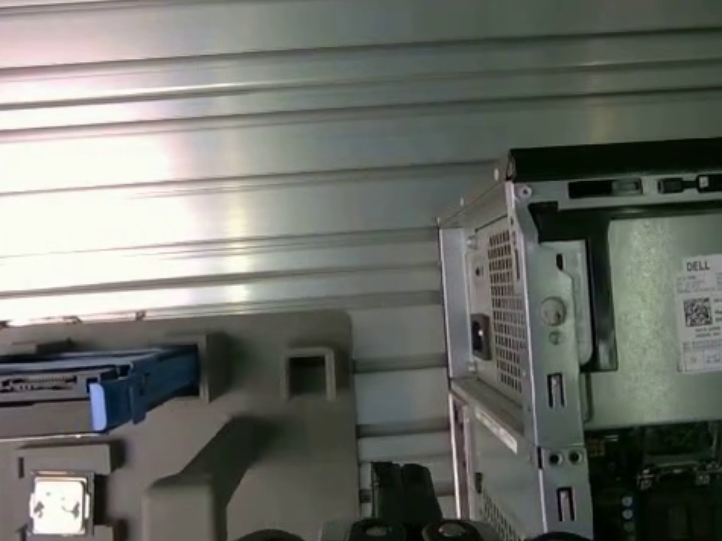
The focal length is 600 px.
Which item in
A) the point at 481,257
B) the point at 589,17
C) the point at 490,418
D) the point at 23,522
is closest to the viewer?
the point at 490,418

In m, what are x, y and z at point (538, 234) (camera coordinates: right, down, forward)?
(0.061, -0.012, 0.205)

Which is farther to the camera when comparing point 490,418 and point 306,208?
point 306,208

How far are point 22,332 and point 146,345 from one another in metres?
0.078

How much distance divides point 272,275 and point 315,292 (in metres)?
0.028

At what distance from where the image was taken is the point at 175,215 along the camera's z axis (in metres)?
0.374

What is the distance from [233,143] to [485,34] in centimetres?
17.6

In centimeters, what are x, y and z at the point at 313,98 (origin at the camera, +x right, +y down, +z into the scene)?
(-3.0, -10.9, 37.9)

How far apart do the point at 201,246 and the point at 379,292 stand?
0.375 ft

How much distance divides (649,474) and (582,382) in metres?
0.182

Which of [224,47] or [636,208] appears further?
[224,47]

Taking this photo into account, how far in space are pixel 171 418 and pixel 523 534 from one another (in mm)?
222

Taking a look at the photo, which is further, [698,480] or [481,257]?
[698,480]

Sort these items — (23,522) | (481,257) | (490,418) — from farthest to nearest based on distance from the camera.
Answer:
(23,522), (481,257), (490,418)

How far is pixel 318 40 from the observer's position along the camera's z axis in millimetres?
380

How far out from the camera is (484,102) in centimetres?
38.2

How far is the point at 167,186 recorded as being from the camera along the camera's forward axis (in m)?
0.375

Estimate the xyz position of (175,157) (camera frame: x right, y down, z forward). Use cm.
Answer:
(-11.6, -7.1, 37.6)

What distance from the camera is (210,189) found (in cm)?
37.5

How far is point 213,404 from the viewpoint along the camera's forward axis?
0.364 m

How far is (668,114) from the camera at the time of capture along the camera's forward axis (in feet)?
1.261

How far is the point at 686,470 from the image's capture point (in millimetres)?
350

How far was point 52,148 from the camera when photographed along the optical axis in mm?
374
